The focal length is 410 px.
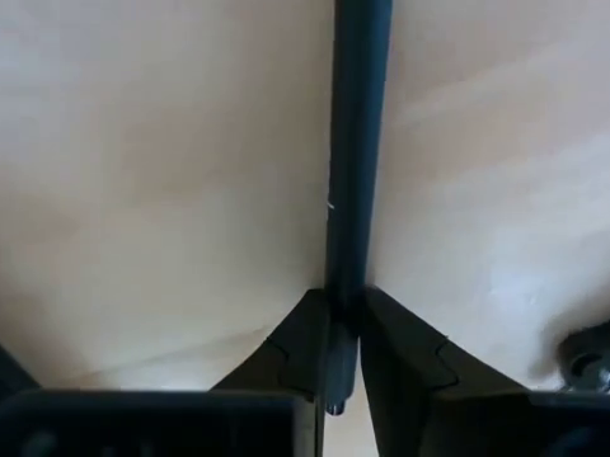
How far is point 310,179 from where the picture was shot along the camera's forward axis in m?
0.105

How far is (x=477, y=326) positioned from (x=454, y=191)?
4.7 cm

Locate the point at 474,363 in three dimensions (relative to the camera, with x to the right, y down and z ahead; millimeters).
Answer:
(27, 21, 65)

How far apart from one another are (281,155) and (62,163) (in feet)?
0.178

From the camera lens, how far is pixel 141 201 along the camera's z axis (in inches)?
4.12

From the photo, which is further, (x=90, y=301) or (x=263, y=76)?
(x=90, y=301)

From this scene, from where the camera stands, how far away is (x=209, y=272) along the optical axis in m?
0.118

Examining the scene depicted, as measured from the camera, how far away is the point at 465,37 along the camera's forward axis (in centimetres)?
8.8

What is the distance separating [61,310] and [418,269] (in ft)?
0.355

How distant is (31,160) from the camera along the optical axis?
98 millimetres

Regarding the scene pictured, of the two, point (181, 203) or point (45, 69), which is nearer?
point (45, 69)

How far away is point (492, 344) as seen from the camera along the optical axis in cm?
13.3

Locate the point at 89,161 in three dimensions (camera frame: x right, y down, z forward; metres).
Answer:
(-0.053, -0.016, 0.099)

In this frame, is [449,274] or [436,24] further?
[449,274]

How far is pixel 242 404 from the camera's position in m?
0.034

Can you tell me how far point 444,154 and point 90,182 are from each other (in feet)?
0.291

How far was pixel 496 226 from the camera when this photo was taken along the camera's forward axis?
11.0 cm
